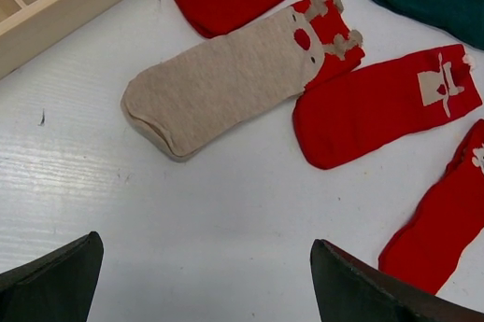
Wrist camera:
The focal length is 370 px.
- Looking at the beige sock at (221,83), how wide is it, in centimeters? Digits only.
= 7.8
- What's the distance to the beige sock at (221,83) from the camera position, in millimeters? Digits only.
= 319
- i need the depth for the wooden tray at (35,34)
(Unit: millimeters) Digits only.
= 260
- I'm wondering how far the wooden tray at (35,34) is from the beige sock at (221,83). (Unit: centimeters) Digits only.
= 14.8
